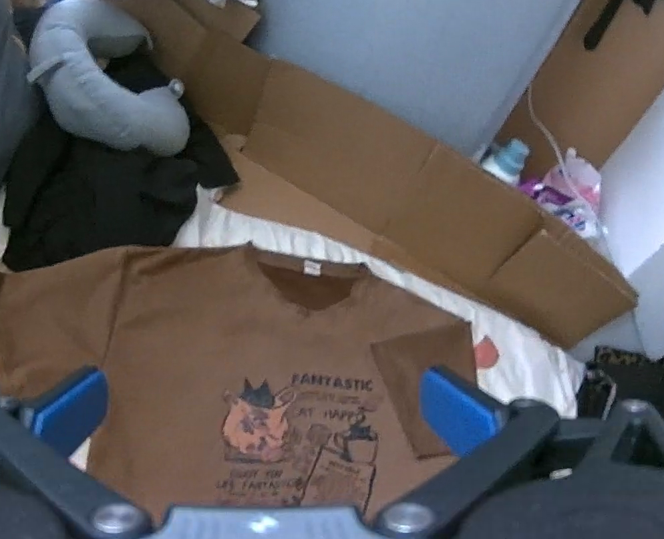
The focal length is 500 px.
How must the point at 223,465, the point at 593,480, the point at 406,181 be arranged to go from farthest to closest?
1. the point at 406,181
2. the point at 223,465
3. the point at 593,480

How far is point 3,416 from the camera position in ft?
0.257

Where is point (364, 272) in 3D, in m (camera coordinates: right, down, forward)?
(0.051, 0.004, 0.778)

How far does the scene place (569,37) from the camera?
2.762ft

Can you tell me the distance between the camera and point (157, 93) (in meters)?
0.674

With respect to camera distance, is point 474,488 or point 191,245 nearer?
point 474,488

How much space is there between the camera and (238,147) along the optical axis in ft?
2.897

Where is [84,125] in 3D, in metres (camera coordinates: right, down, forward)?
(-0.319, -0.189, 0.568)

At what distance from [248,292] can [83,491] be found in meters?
0.622

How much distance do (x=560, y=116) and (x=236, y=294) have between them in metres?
0.783

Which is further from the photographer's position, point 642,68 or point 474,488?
point 642,68

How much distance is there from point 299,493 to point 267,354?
188 millimetres

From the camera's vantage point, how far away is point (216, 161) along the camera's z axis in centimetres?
79.5

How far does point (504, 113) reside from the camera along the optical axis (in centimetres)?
72.1

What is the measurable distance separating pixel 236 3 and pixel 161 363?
1.730 feet

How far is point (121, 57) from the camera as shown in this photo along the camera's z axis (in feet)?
2.286

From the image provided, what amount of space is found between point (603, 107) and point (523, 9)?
426 mm

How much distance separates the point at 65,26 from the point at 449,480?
0.701m

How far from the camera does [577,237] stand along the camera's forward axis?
72.4 cm

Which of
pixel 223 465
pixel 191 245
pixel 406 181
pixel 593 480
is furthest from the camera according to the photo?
pixel 406 181

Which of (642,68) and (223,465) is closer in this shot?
(223,465)

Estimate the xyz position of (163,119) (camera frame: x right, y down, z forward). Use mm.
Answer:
(-232, -210, 639)

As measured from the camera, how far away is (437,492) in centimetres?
7.3
